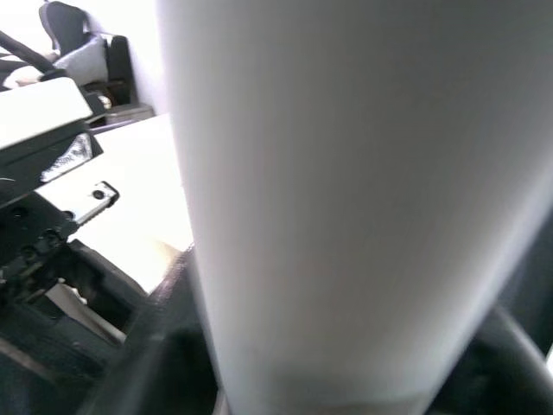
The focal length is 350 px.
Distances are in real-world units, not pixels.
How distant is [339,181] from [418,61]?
0.054 ft

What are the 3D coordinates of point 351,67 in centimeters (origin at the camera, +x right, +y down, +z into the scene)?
(0.8, -1.6, 3.9)

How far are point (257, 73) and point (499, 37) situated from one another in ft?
0.085

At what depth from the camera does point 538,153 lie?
4.3 cm

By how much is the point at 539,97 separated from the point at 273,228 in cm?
3.6

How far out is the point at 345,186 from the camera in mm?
46

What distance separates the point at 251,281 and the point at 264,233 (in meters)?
0.011

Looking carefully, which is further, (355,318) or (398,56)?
(355,318)

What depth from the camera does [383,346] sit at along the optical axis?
61 mm

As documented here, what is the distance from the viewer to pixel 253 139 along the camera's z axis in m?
0.046

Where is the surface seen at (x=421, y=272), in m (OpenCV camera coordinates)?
(0.021, 0.010, 0.052)

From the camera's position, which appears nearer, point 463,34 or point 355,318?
point 463,34

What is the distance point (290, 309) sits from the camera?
0.198ft

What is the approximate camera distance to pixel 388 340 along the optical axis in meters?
0.060

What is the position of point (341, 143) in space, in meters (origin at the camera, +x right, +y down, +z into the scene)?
(0.008, -0.007, 0.044)

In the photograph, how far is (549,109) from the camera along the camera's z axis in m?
0.039

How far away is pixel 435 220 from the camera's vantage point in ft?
0.154

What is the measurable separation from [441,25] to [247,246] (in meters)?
0.039

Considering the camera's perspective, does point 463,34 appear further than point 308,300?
No

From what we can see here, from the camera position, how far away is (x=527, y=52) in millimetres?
35
